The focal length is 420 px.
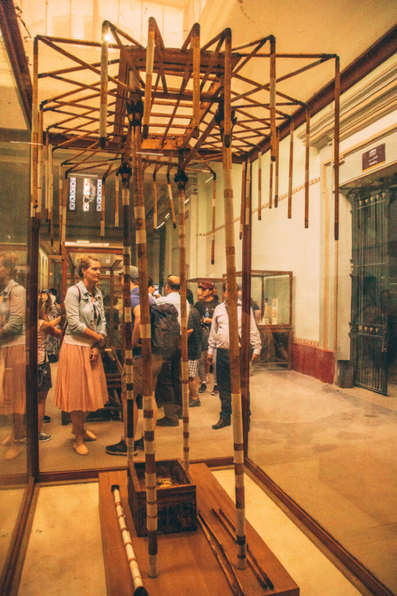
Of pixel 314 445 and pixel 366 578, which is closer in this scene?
pixel 366 578

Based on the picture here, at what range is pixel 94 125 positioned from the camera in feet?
8.21

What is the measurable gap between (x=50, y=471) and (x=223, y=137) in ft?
7.03

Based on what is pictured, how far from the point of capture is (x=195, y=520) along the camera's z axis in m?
1.55

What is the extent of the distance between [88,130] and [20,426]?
166 centimetres

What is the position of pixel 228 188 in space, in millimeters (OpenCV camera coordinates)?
(80, -293, 1117)

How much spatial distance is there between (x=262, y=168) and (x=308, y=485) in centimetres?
188

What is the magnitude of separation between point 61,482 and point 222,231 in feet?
6.25

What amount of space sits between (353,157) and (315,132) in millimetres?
575

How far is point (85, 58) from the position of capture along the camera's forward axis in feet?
6.51

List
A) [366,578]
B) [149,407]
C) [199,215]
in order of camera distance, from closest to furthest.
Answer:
[149,407] → [366,578] → [199,215]

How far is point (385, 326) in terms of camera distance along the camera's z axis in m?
1.70

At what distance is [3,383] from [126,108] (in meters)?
1.05

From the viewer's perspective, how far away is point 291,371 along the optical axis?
8.27 ft

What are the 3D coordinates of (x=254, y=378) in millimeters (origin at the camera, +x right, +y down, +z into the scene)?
(357, 514, 2676)

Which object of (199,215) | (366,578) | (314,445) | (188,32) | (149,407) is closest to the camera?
(149,407)

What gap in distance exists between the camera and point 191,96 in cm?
138

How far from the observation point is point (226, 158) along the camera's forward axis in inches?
44.0

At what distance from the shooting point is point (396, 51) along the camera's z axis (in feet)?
5.15

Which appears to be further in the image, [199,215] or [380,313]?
[199,215]

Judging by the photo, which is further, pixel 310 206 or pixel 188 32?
pixel 310 206

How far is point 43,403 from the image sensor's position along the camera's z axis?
2.49 m

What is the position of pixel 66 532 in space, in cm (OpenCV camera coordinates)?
(-60, 107, 190)
